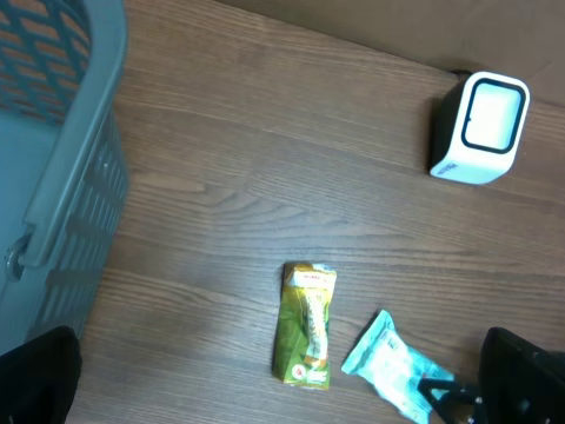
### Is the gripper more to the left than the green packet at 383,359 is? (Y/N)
Y

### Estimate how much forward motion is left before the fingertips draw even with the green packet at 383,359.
259 mm

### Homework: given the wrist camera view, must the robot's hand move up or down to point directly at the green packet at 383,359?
down

